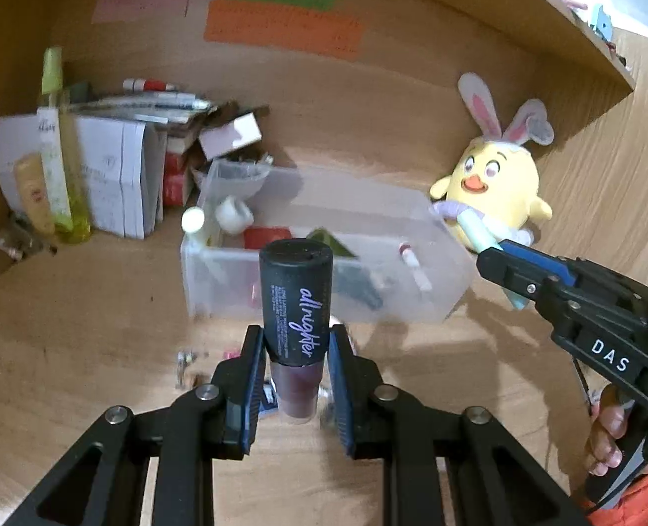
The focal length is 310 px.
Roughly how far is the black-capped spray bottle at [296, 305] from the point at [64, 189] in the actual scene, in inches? 11.6
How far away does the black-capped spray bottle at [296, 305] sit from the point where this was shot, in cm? 9.8
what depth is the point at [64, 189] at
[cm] 22.1
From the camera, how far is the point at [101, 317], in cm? 20.9
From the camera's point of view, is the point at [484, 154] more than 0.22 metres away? Yes
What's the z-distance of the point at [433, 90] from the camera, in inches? 15.5
